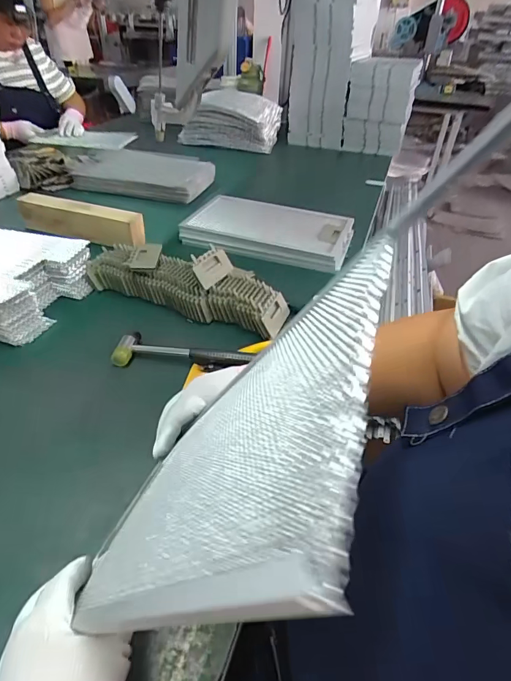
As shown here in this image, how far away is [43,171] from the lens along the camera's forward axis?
1.066m

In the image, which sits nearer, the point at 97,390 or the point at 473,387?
the point at 473,387

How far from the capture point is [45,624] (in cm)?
26.1

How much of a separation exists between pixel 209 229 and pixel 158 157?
16.58 inches

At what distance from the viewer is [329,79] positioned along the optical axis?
4.544ft

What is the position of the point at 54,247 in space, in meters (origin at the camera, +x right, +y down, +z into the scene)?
(-0.357, -0.166, 0.733)

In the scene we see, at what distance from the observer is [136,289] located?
2.243 feet

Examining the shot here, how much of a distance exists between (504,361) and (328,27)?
4.406 ft

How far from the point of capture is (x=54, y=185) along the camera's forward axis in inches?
42.09

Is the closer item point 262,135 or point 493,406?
point 493,406

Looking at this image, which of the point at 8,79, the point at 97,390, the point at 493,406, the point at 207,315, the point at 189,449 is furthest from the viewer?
the point at 8,79

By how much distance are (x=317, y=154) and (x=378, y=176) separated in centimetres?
24.9

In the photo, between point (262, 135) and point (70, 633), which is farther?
point (262, 135)

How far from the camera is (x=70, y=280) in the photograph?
0.685 meters

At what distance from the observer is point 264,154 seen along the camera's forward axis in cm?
144.1

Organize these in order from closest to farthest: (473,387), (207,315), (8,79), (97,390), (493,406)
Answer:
(493,406), (473,387), (97,390), (207,315), (8,79)

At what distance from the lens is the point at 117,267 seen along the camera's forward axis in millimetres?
690

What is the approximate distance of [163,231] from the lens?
104.5cm

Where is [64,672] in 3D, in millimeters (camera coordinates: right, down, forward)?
(-110, 192, 238)

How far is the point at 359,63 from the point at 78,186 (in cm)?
104.2

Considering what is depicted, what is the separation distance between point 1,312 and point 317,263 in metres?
0.530

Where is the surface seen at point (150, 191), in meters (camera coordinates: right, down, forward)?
(-0.260, -0.368, 1.020)

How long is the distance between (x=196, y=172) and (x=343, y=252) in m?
0.550
